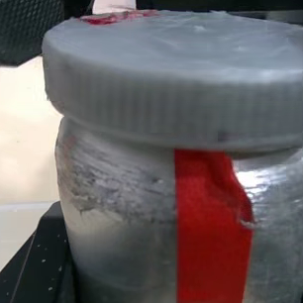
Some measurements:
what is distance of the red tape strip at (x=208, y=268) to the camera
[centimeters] 5.5 cm
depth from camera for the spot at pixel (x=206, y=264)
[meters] 0.055 m
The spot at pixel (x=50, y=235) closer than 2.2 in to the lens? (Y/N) N
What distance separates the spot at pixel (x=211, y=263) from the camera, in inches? 2.2 in
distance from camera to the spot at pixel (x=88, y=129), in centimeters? 5.7 cm
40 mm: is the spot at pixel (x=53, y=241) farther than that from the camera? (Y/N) Y
